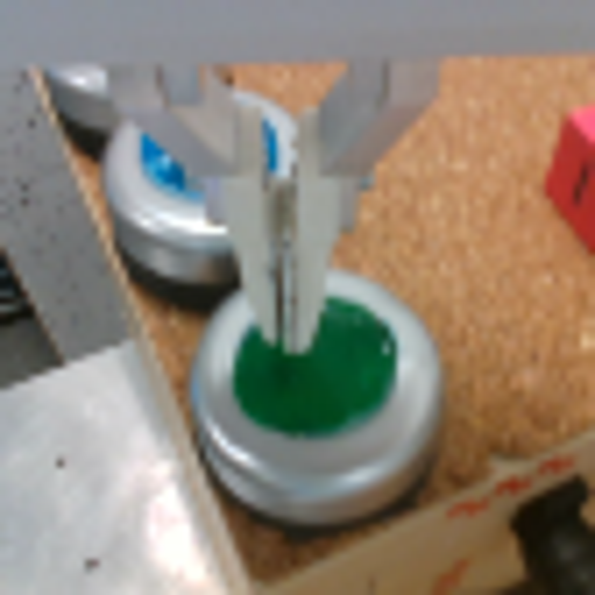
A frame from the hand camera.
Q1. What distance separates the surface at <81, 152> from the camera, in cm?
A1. I'd estimate 29 cm.

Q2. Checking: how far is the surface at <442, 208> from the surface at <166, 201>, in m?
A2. Looks like 0.10 m.

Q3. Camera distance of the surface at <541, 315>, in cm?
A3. 24 cm from the camera.

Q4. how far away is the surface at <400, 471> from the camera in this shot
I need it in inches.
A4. It's about 7 in away.

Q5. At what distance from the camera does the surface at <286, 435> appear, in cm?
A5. Its depth is about 18 cm.

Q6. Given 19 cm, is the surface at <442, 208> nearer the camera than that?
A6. No.

